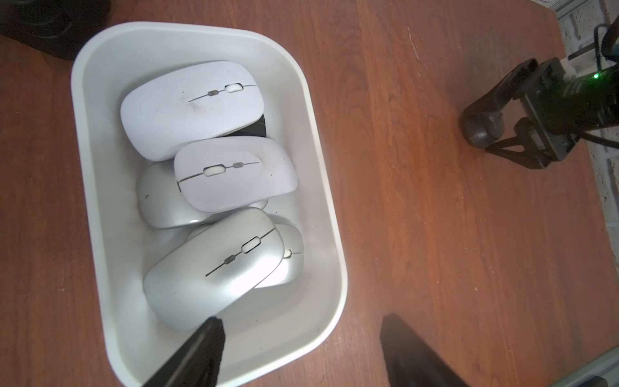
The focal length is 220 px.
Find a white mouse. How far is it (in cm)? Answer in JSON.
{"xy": [201, 101], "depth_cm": 17.2}
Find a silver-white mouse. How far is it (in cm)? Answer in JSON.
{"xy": [224, 261], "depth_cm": 16.9}
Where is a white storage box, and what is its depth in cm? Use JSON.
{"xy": [278, 323], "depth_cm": 19.8}
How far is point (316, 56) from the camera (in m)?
0.280
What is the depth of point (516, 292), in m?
0.347
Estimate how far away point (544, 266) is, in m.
0.380
